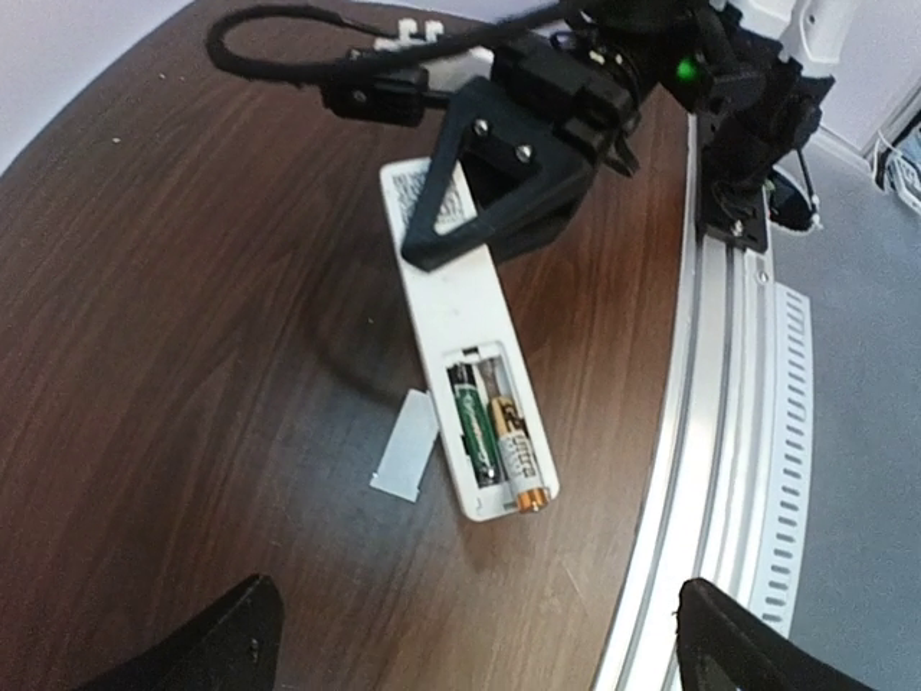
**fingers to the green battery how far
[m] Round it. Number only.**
0.08

